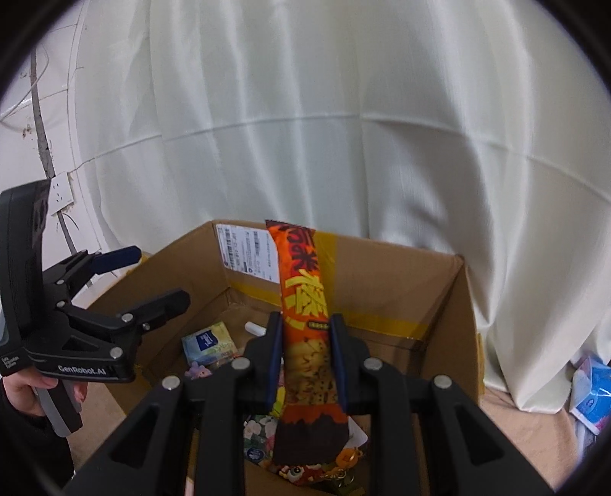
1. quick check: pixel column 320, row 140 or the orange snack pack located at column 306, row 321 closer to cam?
The orange snack pack located at column 306, row 321 is in front.
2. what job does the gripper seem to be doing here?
moving a snack bag into or out of a box
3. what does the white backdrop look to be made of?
draped fabric
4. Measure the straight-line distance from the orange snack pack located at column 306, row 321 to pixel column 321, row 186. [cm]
Around 17.9 cm.
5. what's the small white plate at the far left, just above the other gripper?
power outlet
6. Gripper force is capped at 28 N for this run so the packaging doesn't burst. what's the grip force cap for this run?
28 N
